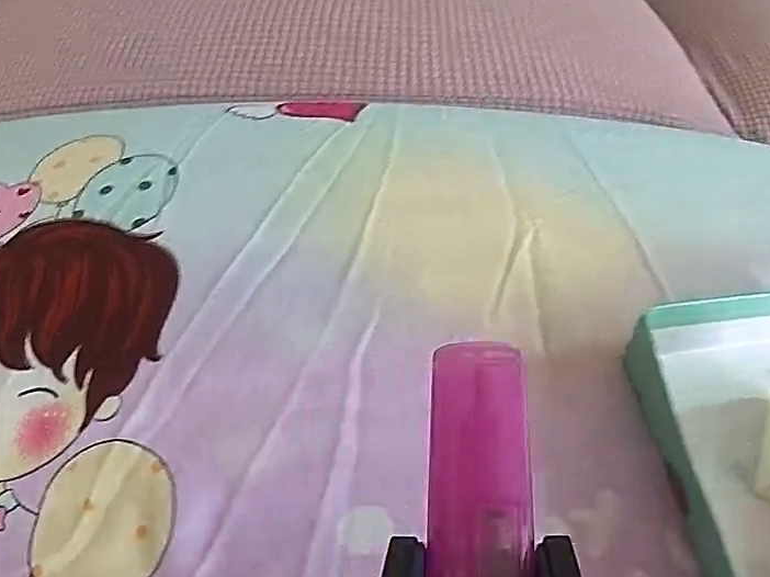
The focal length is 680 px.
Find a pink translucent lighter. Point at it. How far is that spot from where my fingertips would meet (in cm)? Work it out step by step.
Where the fingertips would meet: pixel (470, 560), depth ≈ 13.1 cm
Pink translucent lighter: pixel (477, 470), depth ≈ 12.2 cm
Forward = object depth - fingertip depth = 12.2 - 13.1 = -0.9 cm
Right of the fingertips ≈ 0.1 cm
Down from the fingertips ≈ -1.9 cm
Straight-line distance = √(forward² + right² + down²) = √((-0.9)² + 0.1² + (-1.9)²) = 2.1 cm
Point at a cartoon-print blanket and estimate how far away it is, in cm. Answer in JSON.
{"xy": [38, 425], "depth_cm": 22.8}
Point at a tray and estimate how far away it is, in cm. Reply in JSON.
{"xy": [703, 365], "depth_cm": 27.6}
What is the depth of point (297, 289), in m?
0.280
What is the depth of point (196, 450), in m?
0.234
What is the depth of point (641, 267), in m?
0.308
